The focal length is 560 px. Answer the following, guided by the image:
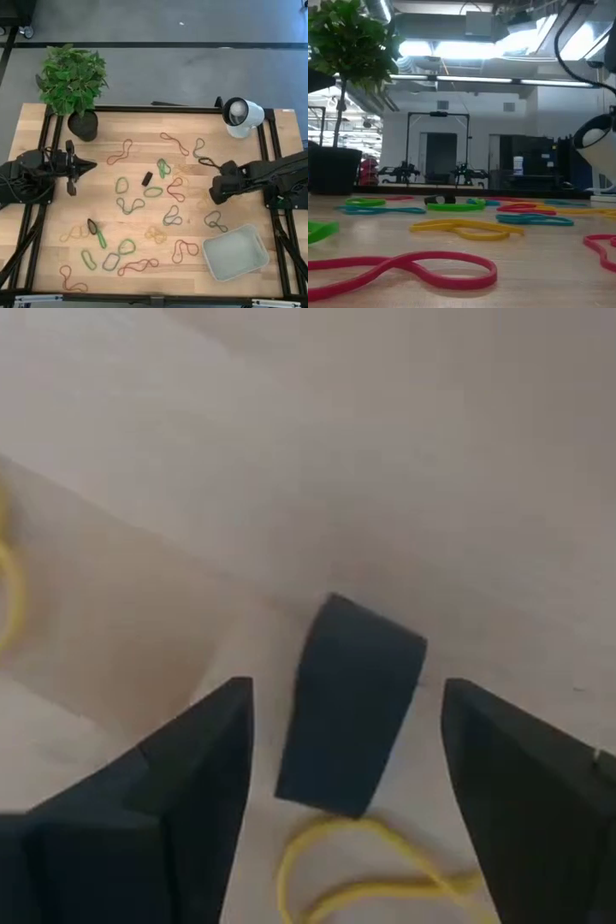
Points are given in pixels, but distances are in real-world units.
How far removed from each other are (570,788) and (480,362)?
0.308 feet

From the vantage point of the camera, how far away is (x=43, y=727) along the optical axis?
13.1cm

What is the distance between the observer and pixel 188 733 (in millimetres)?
80

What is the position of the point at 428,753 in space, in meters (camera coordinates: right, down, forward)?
(0.029, 0.033, 0.133)

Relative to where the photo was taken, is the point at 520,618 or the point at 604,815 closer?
the point at 604,815

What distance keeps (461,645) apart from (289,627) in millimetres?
40

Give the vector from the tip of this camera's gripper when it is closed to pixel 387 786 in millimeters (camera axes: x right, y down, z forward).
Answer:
(11, 23, 24)

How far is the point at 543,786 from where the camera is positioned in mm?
73

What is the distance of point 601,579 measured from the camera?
12.8cm

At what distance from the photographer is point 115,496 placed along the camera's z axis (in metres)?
0.124

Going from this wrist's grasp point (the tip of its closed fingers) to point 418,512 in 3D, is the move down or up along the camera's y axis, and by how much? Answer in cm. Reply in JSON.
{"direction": "up", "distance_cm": 4.1}

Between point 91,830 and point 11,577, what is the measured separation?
10.2cm

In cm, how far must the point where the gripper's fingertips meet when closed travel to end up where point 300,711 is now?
2.2

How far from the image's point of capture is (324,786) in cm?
13.1

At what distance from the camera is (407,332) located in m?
0.121

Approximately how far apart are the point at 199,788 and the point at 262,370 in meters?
0.092

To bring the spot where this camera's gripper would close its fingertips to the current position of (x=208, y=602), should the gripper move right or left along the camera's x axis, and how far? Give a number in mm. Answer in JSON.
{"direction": "left", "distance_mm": 31}

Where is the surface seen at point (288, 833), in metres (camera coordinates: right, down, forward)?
(-0.005, 0.053, 0.135)

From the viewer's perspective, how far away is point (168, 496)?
4.89 inches

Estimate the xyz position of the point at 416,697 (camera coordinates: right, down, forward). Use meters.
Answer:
(0.025, 0.019, 0.131)

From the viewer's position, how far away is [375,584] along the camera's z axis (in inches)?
5.02

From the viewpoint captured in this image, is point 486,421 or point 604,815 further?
point 486,421

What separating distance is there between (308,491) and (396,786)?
2.84 inches

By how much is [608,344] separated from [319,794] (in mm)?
120
